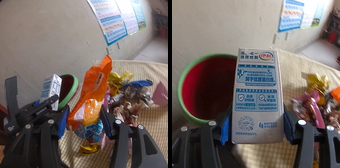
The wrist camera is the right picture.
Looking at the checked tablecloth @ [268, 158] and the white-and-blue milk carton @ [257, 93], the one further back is the checked tablecloth.
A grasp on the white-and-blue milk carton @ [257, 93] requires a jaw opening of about 5.0 centimeters.
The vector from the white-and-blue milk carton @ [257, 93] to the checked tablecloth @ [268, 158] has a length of 16.7 centimeters.
